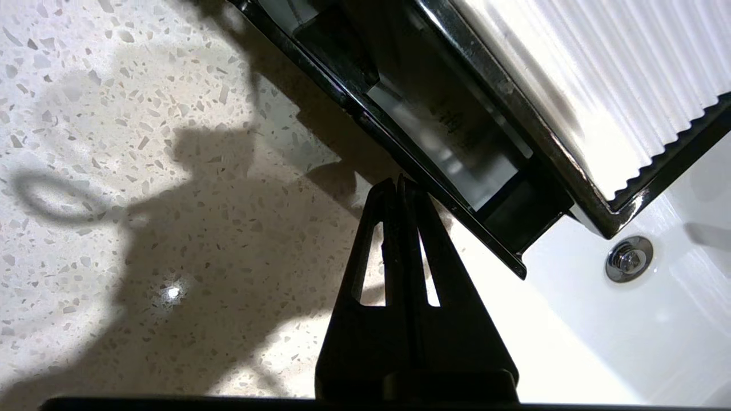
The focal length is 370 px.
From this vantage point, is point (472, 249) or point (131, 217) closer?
point (131, 217)

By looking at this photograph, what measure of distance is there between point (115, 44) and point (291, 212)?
0.307 feet

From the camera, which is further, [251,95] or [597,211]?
[251,95]

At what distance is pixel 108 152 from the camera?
15.0cm

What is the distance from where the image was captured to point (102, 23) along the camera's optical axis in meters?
0.135

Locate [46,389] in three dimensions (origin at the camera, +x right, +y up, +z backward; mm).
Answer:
(-154, -87, -180)

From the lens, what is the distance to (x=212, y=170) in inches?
6.34

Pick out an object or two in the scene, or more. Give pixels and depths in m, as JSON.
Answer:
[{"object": "pale frosted packet", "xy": [440, 134], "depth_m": 0.141}]

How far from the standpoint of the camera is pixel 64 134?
14.5 cm

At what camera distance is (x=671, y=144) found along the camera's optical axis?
4.51 inches

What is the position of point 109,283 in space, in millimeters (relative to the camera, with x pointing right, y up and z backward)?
(-116, -33, -169)

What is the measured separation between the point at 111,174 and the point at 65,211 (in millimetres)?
25

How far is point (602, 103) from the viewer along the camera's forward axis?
109 mm

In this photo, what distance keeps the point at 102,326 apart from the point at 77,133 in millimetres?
91

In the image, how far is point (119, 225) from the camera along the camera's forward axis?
161 mm

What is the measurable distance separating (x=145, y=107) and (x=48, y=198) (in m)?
0.055

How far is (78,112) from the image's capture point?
14.3 cm

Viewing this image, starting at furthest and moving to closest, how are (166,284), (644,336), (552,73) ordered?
(644,336) > (166,284) > (552,73)
